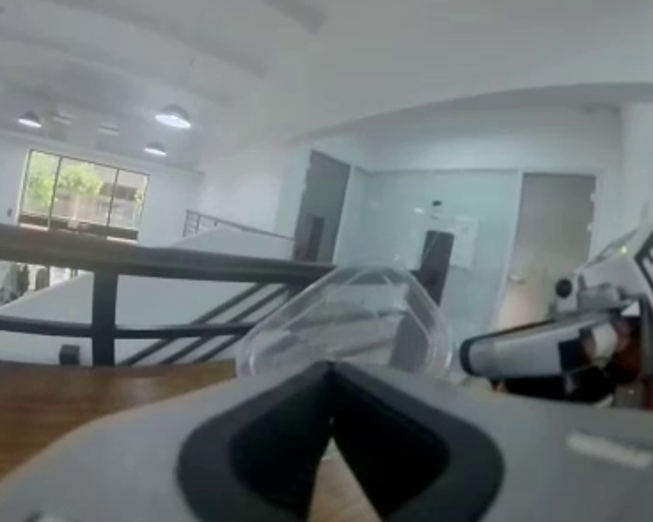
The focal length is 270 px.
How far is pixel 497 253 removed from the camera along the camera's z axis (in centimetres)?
318.9

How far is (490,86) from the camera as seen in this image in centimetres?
133.0

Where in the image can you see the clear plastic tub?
(350, 315)

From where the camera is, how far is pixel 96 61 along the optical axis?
10.408ft

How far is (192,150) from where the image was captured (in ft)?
19.74

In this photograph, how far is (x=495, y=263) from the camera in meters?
3.21

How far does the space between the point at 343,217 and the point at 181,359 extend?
3369mm

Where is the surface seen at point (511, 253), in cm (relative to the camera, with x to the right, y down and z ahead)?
(237.7, -6.1, 306.6)

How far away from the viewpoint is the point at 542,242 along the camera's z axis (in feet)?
9.20

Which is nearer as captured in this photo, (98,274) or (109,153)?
(98,274)

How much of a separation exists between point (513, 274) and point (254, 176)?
4.17 m

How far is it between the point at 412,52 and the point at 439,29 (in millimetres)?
290

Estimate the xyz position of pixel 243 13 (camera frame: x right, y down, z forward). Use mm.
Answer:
(-1085, -3224, 2572)

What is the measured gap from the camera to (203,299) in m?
2.19

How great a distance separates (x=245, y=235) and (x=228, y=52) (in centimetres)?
333.7

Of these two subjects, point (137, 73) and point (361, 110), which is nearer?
point (361, 110)

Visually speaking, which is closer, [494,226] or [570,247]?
[570,247]

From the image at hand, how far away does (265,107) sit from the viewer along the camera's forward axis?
3.68 m
